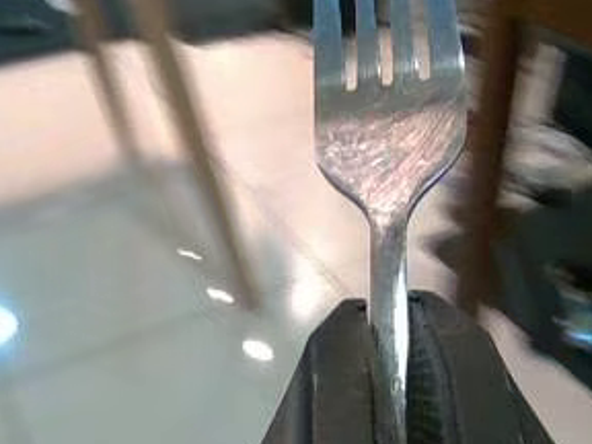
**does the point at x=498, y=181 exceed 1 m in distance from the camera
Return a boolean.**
false

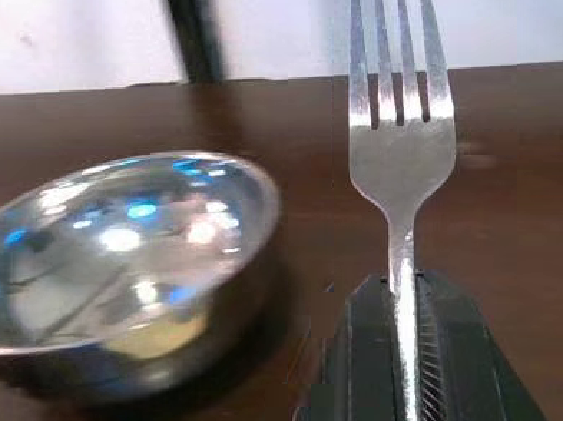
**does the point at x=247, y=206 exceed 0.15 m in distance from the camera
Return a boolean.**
true

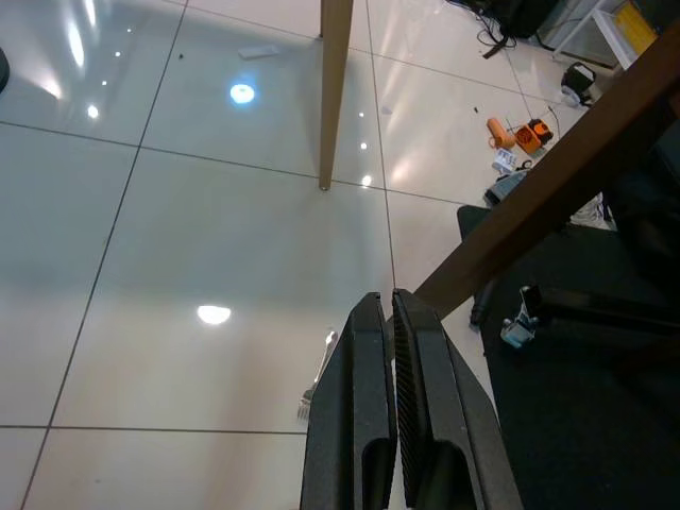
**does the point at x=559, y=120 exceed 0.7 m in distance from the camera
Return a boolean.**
true

